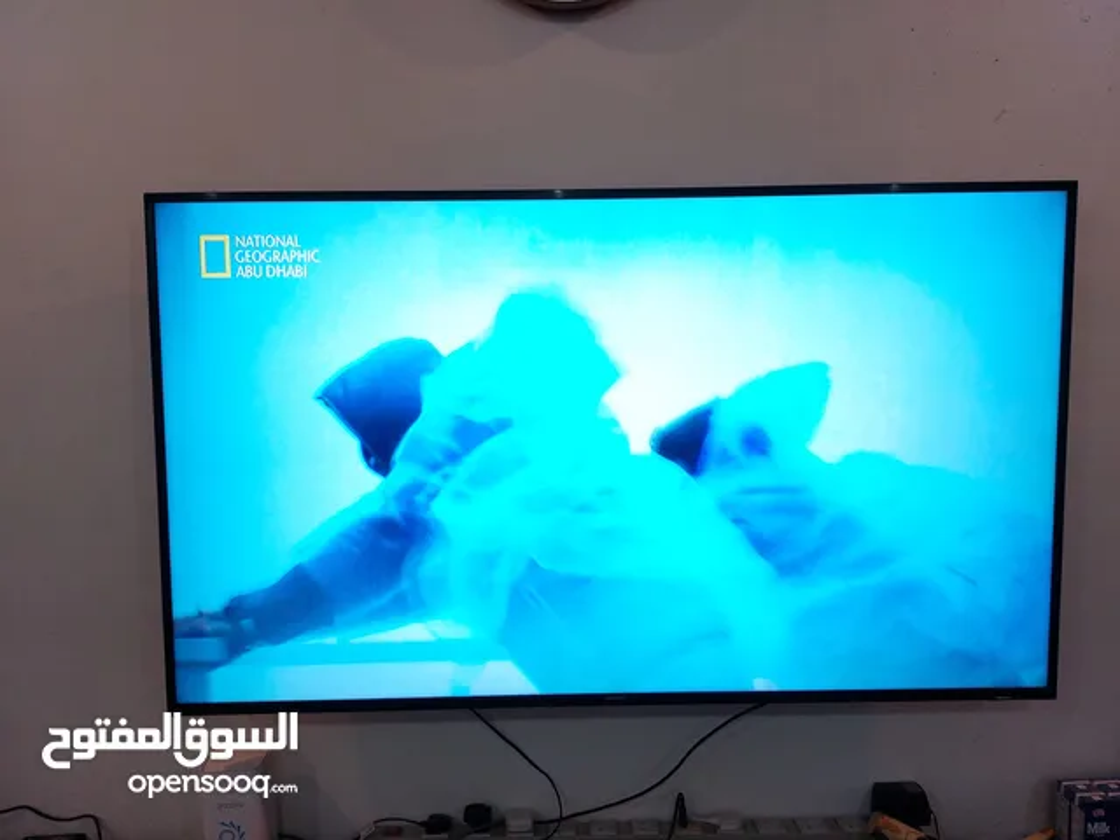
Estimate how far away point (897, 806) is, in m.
1.226
